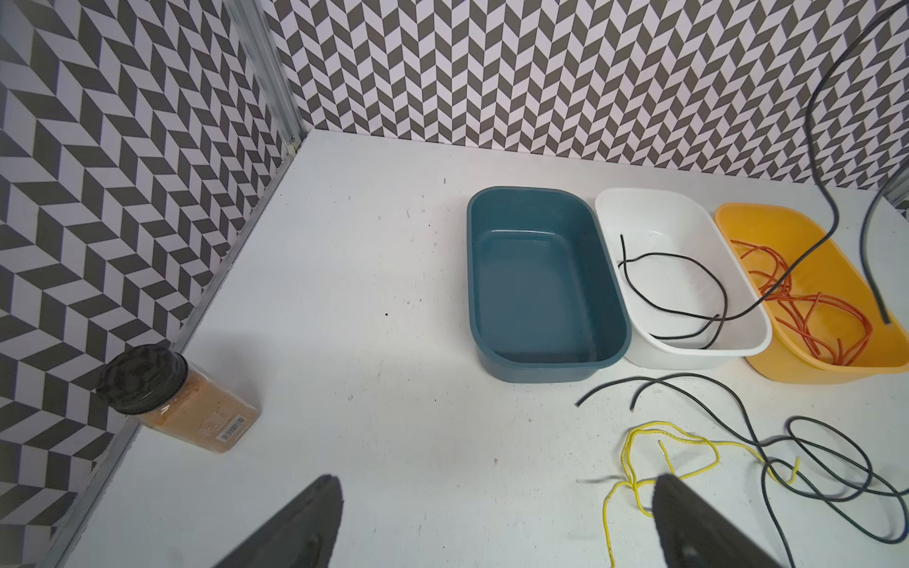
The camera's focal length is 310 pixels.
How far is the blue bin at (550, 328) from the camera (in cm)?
36.0
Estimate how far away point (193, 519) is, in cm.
25.6
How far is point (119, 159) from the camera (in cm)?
32.2
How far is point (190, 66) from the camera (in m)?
0.388
